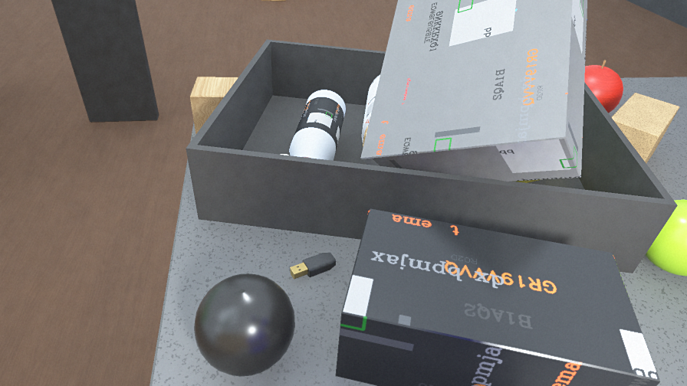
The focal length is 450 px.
Q1. Tell me how far into the scene the box at <485, 311> sits, measured from the camera. Report lengths in m. Roughly is fine.
A1. approx. 0.26m

Q2. which one is more distant the plug at <313, 266> or the bottle at <319, 126>
A2. the bottle

Q3. Report the depth value at the ball at <244, 325>. Report lengths in m. Roughly is fine.
A3. approx. 0.26m

Q4. is the camera less than 0.2m away from the surface at <370, 77>
A4. no

Q5. Need depth of the surface at <597, 323> from the camera. Report lengths in m. Roughly is fine.
A5. approx. 0.26m

Q6. Say how far the surface at <452, 269> is from the box at <485, 311>. Report lengths in m. Roughly is fine.
A6. approx. 0.03m

Q7. Nearer to camera: the surface at <141, 366>, or the surface at <309, 60>?
A7. the surface at <309, 60>

